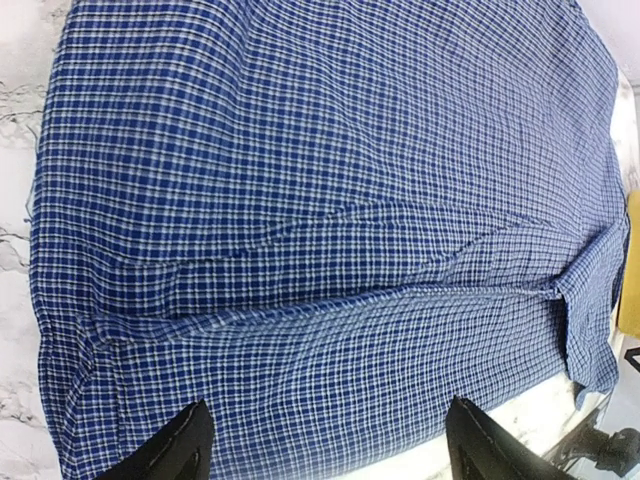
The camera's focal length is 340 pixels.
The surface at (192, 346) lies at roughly 154 mm from the camera.
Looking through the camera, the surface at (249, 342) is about 165 mm away.
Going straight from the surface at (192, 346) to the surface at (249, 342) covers 29 mm.
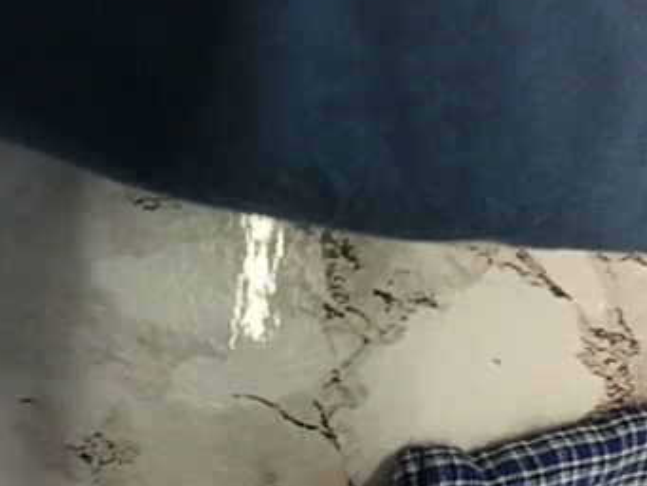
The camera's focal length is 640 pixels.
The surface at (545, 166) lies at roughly 61 mm from the camera.
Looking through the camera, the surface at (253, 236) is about 102 mm away.
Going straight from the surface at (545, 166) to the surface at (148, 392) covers 71 mm.
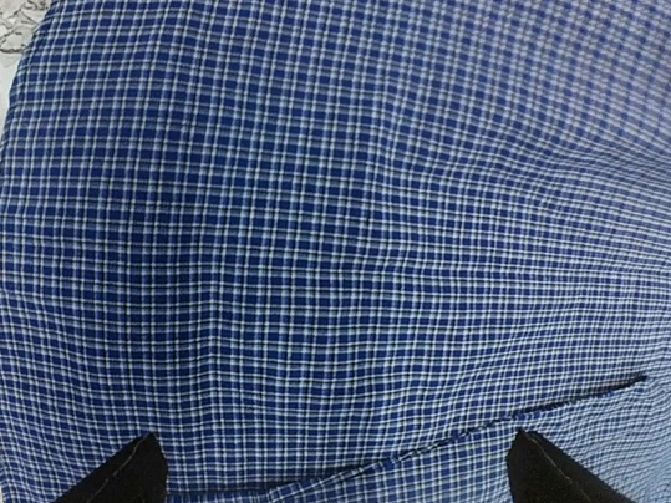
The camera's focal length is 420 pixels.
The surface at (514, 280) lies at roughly 189 mm from the camera.
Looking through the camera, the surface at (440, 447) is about 188 mm away.
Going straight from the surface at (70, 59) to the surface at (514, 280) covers 217 mm.
